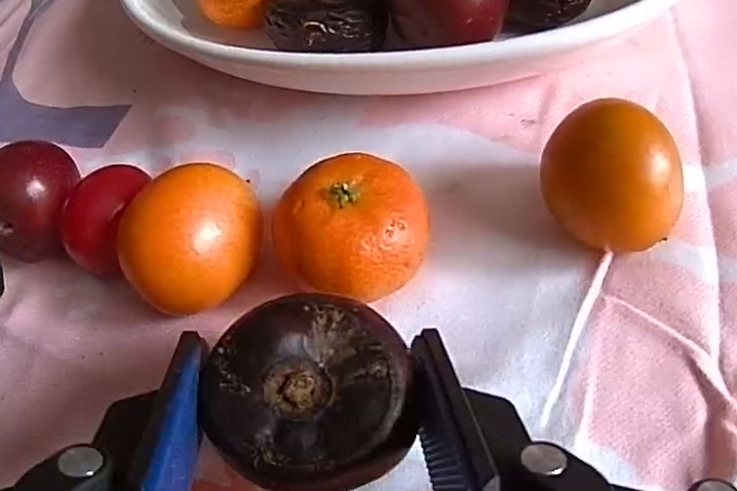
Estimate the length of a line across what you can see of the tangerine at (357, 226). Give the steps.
Real span ≈ 3.8 cm
Edge pixels: (275, 207), (430, 243)
Span in pixels = √((430 − 275)² + (243 − 207)²) = 159 px
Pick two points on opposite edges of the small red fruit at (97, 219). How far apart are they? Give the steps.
Real span ≈ 3.1 cm
Edge pixels: (81, 266), (117, 163)
Span in pixels = √((117 − 81)² + (266 − 163)²) = 109 px
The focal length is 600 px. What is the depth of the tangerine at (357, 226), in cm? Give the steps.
Depth = focal length × real span / span in pixels = 600 × 3.8 / 159 = 14.3 cm
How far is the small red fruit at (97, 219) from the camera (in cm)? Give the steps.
Depth = focal length × real span / span in pixels = 600 × 3.1 / 109 = 17.1 cm
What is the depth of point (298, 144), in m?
0.19
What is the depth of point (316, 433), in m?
0.10
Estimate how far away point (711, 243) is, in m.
0.13
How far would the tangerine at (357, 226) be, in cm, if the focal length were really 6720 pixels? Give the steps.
Depth = focal length × real span / span in pixels = 6720 × 3.8 / 159 = 160.6 cm
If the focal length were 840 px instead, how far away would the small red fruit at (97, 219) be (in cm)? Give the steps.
Depth = focal length × real span / span in pixels = 840 × 3.1 / 109 = 23.9 cm
